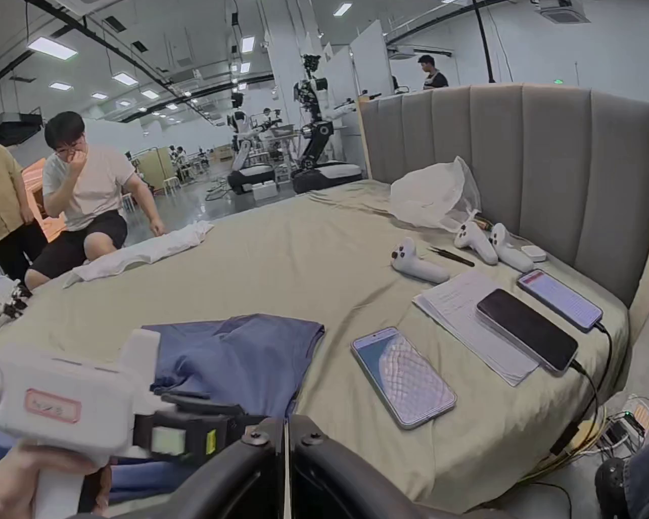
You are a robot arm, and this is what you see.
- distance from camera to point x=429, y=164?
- around 0.855 meters
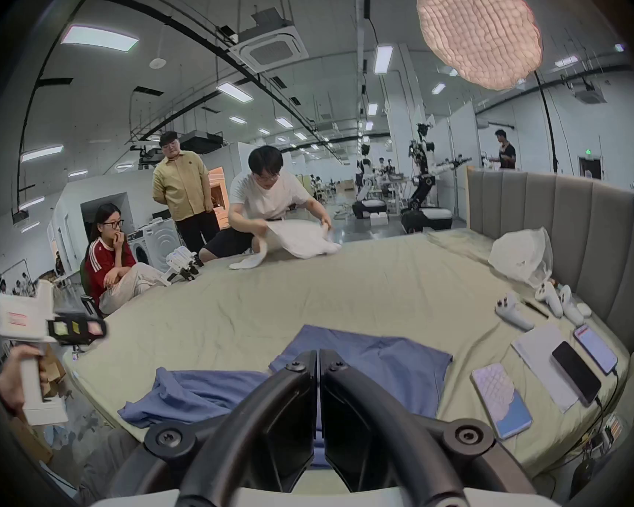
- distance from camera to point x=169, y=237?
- around 2.453 meters
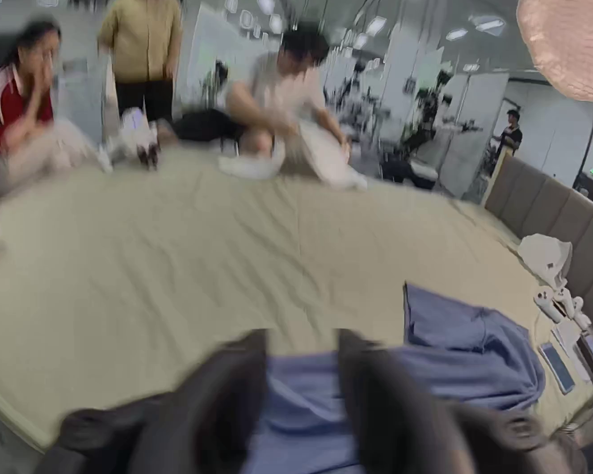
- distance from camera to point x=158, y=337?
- around 0.304 meters
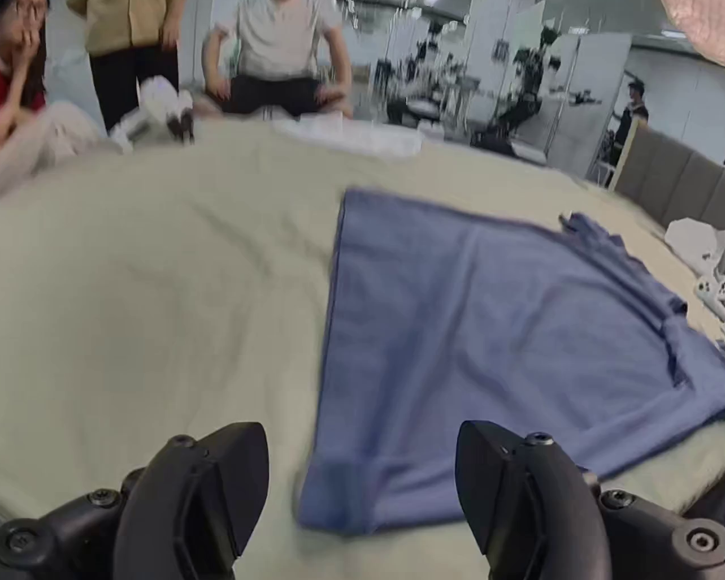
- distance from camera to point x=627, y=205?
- around 0.953 meters
